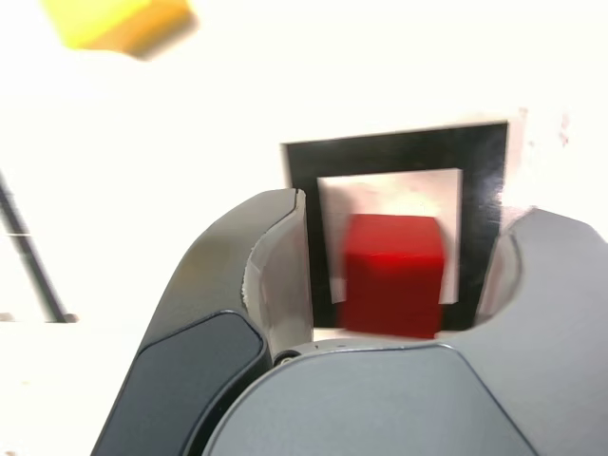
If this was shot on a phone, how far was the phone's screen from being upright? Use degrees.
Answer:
64
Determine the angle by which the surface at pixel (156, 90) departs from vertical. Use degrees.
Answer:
90
